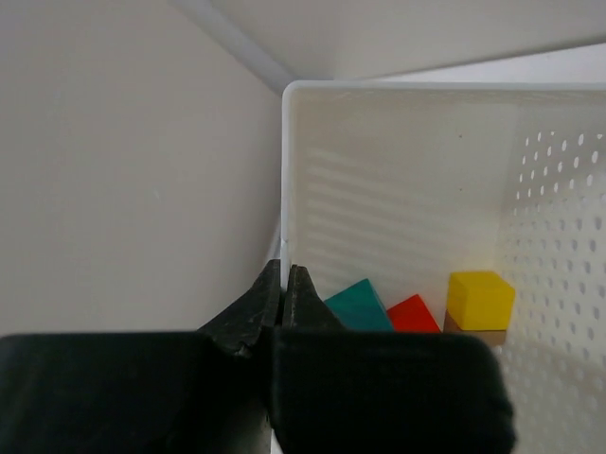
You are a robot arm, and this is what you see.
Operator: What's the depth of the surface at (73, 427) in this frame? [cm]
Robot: 2.9 centimetres.
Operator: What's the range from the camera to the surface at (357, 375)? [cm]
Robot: 3.2 centimetres.
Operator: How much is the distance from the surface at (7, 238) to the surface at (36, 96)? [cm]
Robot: 13.7 centimetres.
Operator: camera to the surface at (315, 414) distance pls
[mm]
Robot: 30 millimetres.
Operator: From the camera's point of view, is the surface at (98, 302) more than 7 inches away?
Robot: Yes.
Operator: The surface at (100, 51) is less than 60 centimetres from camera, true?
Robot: Yes.
